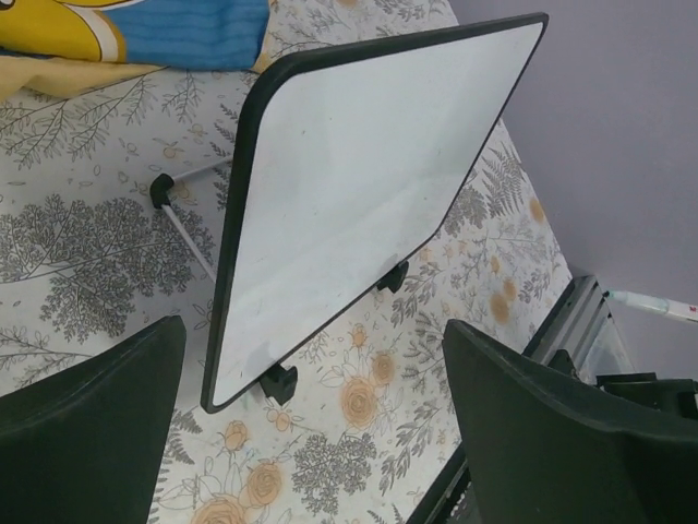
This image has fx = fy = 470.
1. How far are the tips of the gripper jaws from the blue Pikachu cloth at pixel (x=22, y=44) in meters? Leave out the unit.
0.250
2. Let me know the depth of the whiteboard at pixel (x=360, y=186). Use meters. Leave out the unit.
0.243
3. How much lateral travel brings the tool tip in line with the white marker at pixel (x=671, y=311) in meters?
0.181 to the right
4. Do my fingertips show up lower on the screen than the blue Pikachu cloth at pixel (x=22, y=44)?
yes
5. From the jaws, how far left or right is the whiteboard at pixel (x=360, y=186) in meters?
0.022 to the right
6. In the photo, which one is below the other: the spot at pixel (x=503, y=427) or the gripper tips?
the spot at pixel (x=503, y=427)
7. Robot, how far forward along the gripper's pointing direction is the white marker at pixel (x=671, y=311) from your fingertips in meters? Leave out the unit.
0.054
